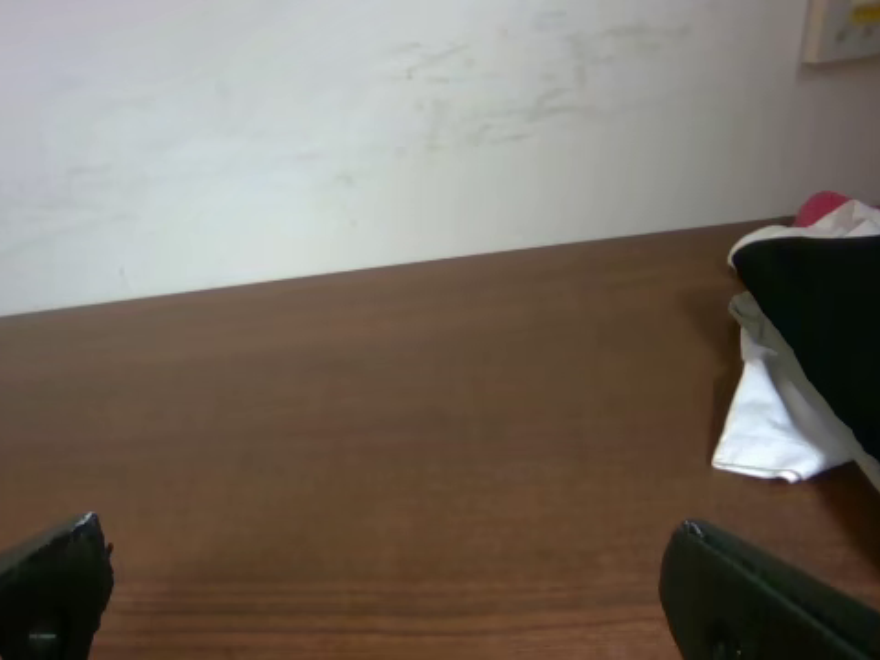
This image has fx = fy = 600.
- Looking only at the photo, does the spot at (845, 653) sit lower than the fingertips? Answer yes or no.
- yes
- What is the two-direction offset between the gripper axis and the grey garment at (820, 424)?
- right: 9.3 in and down: 4.4 in
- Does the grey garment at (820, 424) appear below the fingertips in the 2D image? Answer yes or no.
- no
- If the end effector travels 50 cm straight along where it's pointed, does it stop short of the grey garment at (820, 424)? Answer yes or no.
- no
